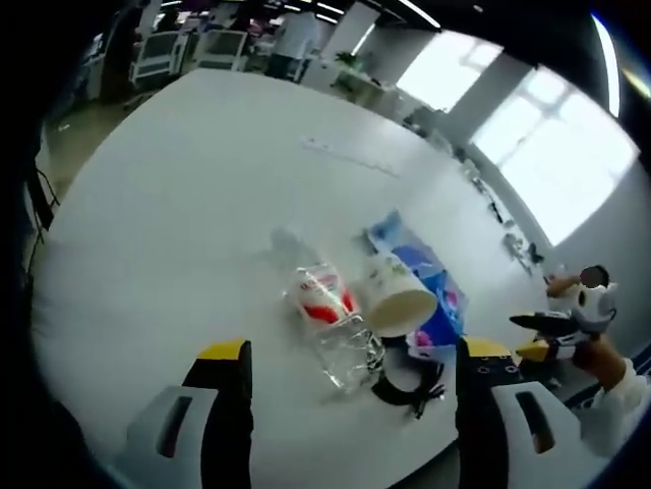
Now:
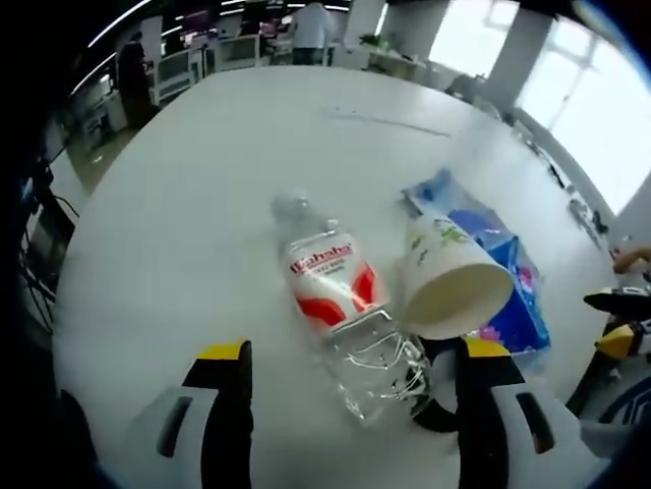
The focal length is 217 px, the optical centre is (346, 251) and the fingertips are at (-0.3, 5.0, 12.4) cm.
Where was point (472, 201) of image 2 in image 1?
[414, 238]
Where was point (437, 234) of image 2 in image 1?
[389, 269]
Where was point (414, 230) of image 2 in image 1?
[372, 264]
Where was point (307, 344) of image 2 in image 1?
[299, 339]
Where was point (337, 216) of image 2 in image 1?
[313, 244]
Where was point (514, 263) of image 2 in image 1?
[442, 288]
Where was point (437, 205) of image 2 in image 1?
[387, 242]
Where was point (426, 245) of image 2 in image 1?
[381, 275]
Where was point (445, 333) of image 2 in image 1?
[393, 333]
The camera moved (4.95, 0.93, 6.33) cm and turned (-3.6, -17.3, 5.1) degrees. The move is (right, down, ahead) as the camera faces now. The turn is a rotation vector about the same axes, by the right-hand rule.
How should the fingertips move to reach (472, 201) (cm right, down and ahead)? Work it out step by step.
In image 1: (414, 238)
Lens distortion: too large to triangulate
Estimated depth ≈ 25.3 cm
Right of the camera ≈ 17.1 cm
Down from the camera ≈ -6.9 cm
Offset = (right, down, depth) − fingertips = (17.1, -6.9, 25.3) − (-0.3, 5.0, 12.4) = (17.4, -11.9, 12.9) cm
Between the fingers? no
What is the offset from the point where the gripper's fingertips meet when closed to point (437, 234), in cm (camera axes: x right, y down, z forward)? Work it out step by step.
In image 1: (389, 269)
Lens distortion: too large to triangulate
Estimated depth ≈ 13.3 cm
Right of the camera ≈ 6.0 cm
Down from the camera ≈ -1.1 cm
Offset = (right, down, depth) − fingertips = (6.0, -1.1, 13.3) − (-0.3, 5.0, 12.4) = (6.3, -6.1, 0.9) cm
Between the fingers? no
